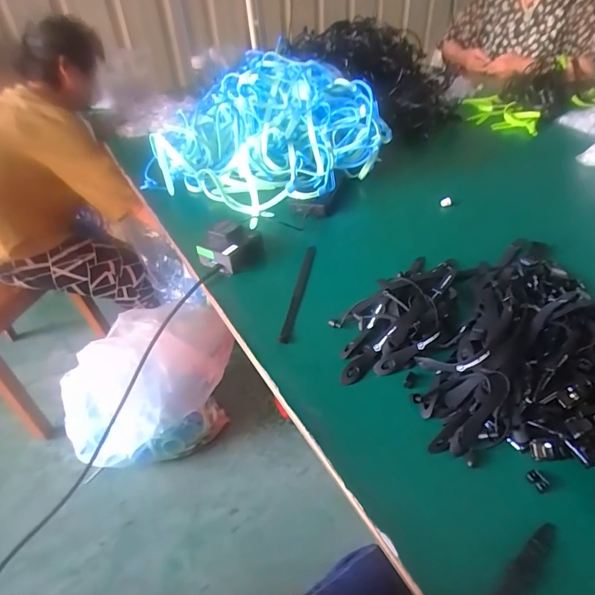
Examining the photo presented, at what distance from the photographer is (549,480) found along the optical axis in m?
0.336

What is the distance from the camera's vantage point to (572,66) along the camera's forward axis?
4.473ft

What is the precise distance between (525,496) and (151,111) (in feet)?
4.779

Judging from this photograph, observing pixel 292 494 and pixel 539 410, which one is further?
pixel 292 494

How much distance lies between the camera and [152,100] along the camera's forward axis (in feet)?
4.325

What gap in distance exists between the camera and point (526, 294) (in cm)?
49.7

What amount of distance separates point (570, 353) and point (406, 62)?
1.212 metres

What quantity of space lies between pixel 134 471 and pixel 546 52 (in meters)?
1.916

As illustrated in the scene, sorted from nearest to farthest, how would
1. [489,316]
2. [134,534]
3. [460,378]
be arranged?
[460,378] → [489,316] → [134,534]

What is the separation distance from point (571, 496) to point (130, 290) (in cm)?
129.7

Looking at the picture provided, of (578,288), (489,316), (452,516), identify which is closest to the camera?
(452,516)

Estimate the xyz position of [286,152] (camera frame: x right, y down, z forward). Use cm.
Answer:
(-2.1, -27.8, 78.3)

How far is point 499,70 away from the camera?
1.538 m

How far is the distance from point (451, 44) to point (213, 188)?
138.3cm

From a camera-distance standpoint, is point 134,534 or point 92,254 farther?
point 92,254

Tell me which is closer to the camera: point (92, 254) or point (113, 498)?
point (113, 498)

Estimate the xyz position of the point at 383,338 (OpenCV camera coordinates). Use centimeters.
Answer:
(9.6, 4.6, 45.7)

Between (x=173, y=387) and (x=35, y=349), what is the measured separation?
3.013 ft

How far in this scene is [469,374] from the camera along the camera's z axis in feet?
1.319

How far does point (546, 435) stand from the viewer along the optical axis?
35.4 cm

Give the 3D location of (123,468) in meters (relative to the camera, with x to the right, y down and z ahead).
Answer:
(-0.484, 0.474, 1.129)

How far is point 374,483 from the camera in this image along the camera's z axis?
1.214 feet

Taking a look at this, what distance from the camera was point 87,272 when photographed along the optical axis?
1.226 metres
